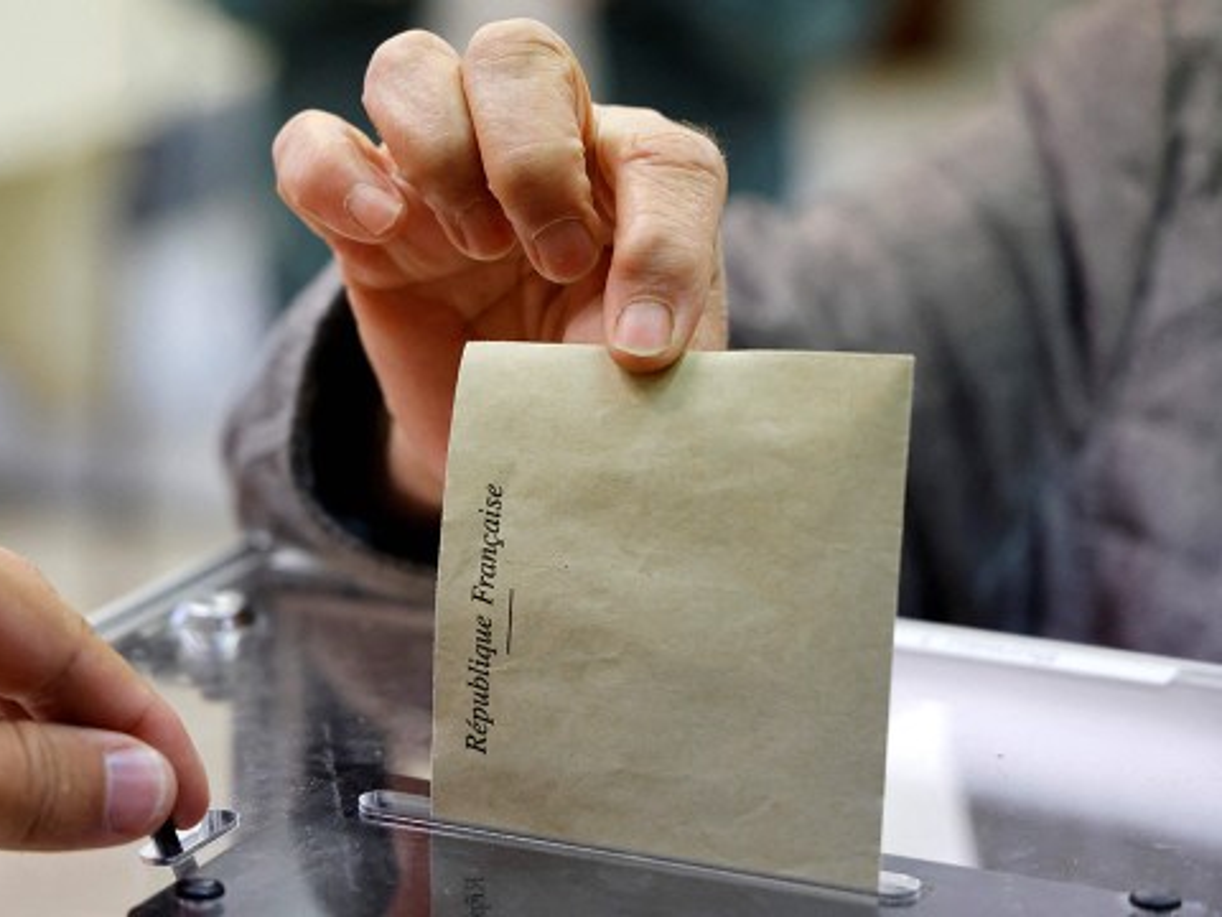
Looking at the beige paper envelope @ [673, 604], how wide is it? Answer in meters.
0.090 m
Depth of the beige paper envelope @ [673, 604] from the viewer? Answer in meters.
0.582 m
